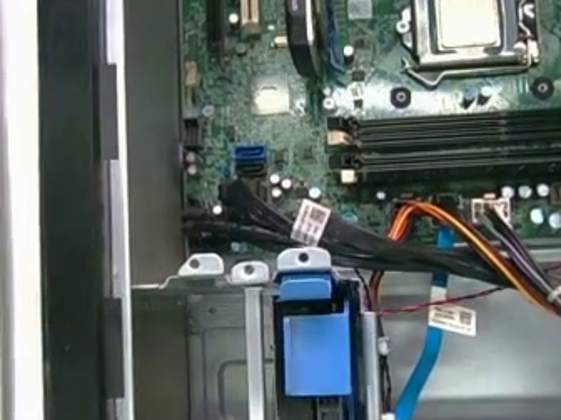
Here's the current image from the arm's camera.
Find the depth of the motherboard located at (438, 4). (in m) The motherboard located at (438, 4) sits about 0.364 m away.
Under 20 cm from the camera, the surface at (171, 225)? no
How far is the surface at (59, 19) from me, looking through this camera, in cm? The depth is 22.0 cm.
